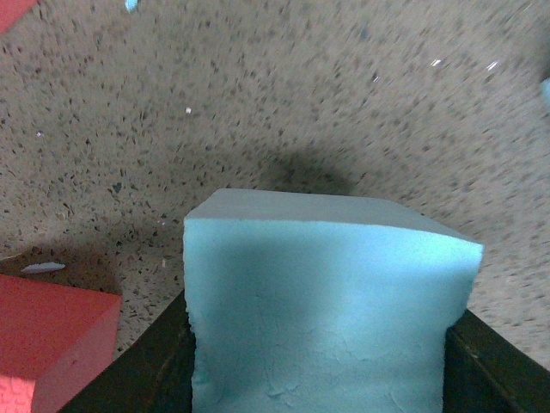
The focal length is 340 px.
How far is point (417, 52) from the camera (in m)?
0.143
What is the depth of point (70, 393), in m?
0.111
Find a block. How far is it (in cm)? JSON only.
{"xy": [323, 298], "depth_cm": 7.0}
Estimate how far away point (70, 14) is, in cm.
13.4
